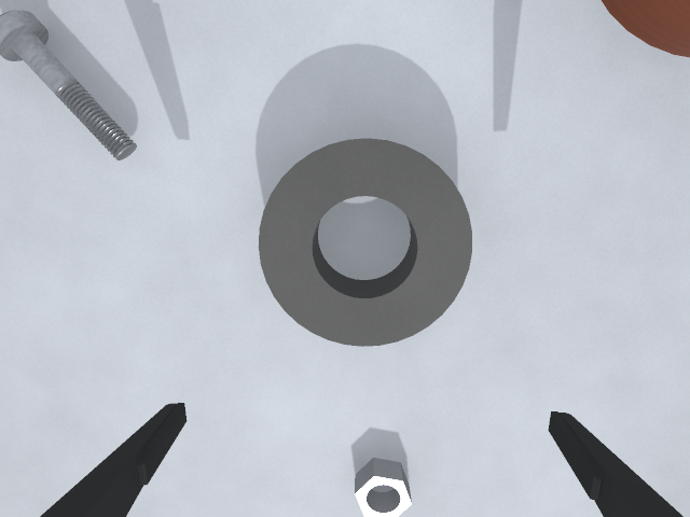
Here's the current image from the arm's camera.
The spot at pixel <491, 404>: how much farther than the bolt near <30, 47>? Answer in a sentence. The depth of the spot at pixel <491, 404> exceeds that of the bolt near <30, 47> by 38 mm.
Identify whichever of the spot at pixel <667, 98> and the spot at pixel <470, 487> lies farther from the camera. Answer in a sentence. For the spot at pixel <667, 98> versus the spot at pixel <470, 487>, the deeper object is the spot at pixel <470, 487>.
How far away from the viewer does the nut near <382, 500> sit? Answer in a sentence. The camera sees the nut near <382, 500> at a depth of 174 mm.
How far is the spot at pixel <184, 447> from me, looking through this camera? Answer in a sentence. The range from the camera to the spot at pixel <184, 447> is 176 mm.
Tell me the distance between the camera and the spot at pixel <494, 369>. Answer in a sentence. The camera sees the spot at pixel <494, 369> at a depth of 163 mm.
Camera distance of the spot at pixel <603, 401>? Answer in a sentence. The spot at pixel <603, 401> lies at roughly 165 mm from the camera.
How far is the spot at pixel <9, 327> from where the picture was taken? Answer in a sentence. The range from the camera to the spot at pixel <9, 327> is 165 mm.
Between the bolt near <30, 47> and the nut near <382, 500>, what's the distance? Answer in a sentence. distance from the bolt near <30, 47> to the nut near <382, 500> is roughly 197 mm
